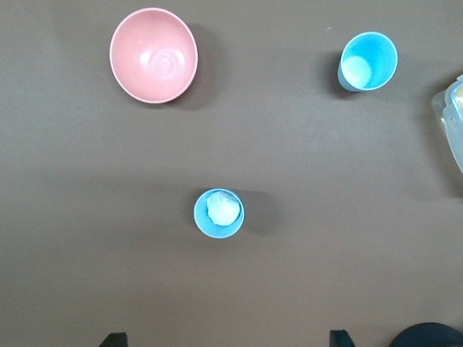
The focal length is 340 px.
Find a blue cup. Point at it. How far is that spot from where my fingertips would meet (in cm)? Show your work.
Where the fingertips would meet: pixel (230, 335), depth ≈ 16.4 cm
Blue cup: pixel (369, 56), depth ≈ 52.2 cm
Ahead = object depth - fingertip depth = 52.2 - 16.4 = 35.8 cm
Right of the fingertips ≈ 19.0 cm
Down from the fingertips ≈ -29.6 cm
Straight-line distance = sqrt(ahead^2 + right^2 + down^2) = sqrt(35.8^2 + 19.0^2 + (-29.6)^2) = 50.2 cm
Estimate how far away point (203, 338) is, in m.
0.65
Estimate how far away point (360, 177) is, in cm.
57.6
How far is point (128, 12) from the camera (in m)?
0.55
